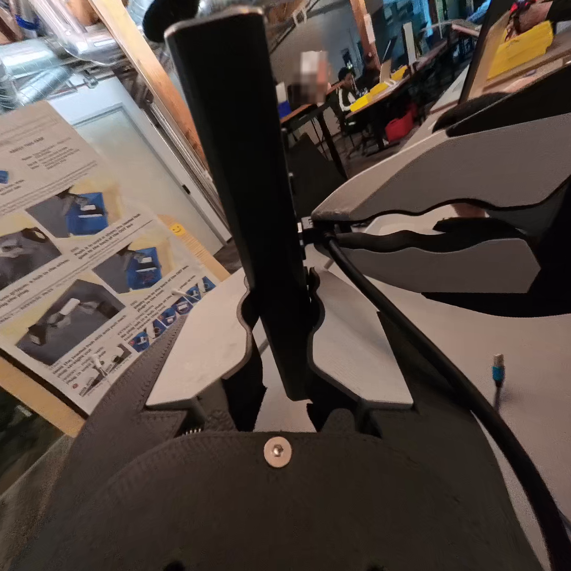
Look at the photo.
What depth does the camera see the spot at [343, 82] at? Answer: Approximately 369 centimetres.
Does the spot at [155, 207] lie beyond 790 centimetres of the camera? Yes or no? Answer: No.
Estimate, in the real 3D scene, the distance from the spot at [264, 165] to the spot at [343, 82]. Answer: Approximately 484 centimetres.
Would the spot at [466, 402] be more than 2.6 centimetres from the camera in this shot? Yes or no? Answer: Yes.
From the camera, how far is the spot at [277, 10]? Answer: Approximately 499 centimetres.
